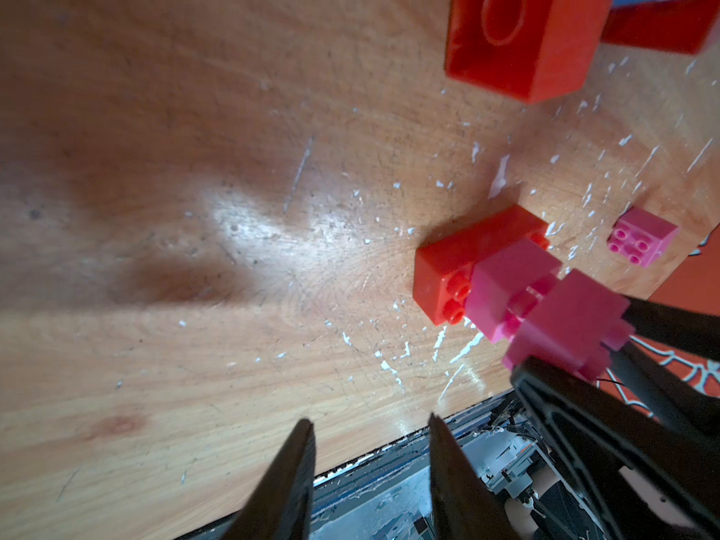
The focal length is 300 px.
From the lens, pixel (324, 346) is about 14.0 centimeters away.
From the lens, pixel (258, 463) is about 17.5 centimeters away.
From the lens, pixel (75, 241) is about 7.0 centimeters away.
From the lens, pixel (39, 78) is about 5.3 centimeters away.
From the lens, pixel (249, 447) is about 16.0 centimeters away.
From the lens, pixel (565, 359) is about 10.4 centimeters away.
